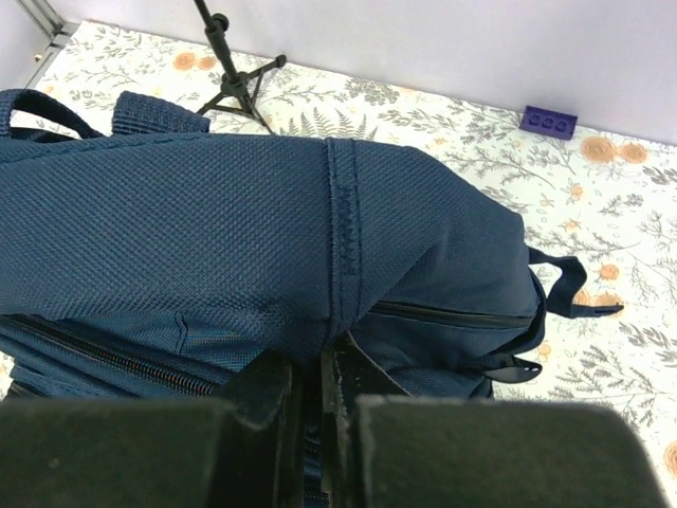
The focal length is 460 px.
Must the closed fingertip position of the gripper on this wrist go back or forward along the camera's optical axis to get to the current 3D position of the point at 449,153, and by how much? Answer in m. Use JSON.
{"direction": "forward", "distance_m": 0.455}

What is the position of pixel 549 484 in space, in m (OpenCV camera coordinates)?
(0.014, 0.015, 0.031)

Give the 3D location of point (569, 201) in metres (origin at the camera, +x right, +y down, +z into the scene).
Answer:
(0.277, -0.063, 0.563)

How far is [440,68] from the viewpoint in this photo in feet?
1.975

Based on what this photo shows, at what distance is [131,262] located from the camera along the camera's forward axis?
3.78 inches

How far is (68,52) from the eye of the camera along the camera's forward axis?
759mm

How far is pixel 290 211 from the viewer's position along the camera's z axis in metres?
0.100

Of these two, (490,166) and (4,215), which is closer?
(4,215)

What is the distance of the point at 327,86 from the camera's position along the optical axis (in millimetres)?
669

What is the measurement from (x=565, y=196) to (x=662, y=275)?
0.440ft

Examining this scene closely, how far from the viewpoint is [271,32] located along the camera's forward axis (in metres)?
0.653

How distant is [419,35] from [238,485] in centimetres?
61.2

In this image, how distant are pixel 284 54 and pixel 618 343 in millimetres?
578

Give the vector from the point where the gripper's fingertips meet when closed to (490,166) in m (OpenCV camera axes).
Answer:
(0.200, -0.131, 0.442)

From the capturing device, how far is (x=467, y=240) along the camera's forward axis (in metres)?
0.130

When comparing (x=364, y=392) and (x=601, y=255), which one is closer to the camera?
(x=364, y=392)

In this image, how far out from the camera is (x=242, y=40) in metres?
0.688

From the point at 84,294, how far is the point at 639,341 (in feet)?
1.813

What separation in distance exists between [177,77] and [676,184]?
69.8 centimetres

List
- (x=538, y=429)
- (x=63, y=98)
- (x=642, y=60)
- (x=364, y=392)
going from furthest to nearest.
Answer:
(x=63, y=98) → (x=642, y=60) → (x=364, y=392) → (x=538, y=429)

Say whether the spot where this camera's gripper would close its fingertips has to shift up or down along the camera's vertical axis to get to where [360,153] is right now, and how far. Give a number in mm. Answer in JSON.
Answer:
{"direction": "up", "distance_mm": 44}

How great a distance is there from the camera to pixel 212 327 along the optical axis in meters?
0.105

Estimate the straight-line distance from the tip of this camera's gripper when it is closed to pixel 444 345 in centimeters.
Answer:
4.9

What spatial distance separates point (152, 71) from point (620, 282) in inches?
28.32

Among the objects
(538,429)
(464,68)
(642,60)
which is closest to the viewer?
(538,429)

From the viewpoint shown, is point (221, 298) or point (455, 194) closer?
point (221, 298)

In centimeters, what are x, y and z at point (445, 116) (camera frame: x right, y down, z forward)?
(14.4, -18.5, 62.7)
